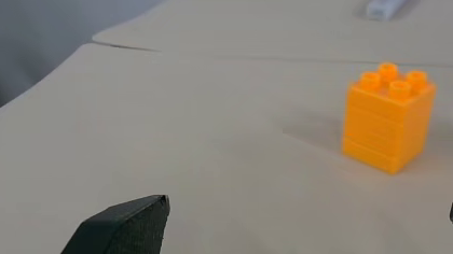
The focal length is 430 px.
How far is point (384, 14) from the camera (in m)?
0.397
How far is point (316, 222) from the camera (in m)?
0.177
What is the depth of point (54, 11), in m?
0.811
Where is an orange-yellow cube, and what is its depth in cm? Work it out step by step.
Position in the image: (388, 103)
Endpoints: (346, 109), (427, 126)
Span in pixels = √((427 − 346)² + (126 − 109)²) = 83 px
Real span ≈ 4.0 cm
Distance = focal length × real span ÷ span in pixels = 430 × 4.0 ÷ 83 = 20.7 cm
